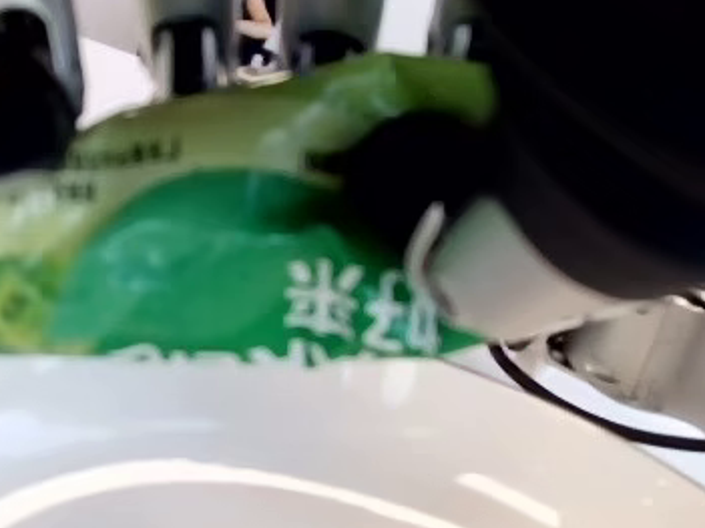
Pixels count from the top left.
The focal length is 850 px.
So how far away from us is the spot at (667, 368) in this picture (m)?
The depth is 0.256 m.

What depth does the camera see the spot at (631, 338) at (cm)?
The camera is 26.1 cm from the spot at (631, 338).

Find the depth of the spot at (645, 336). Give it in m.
Roughly 0.258 m from the viewpoint.

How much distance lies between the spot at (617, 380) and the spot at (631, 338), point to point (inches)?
Around 0.6 in, point to point.

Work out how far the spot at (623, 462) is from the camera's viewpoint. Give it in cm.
The spot at (623, 462) sits about 17.7 cm away.

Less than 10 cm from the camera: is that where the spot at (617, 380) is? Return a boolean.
false

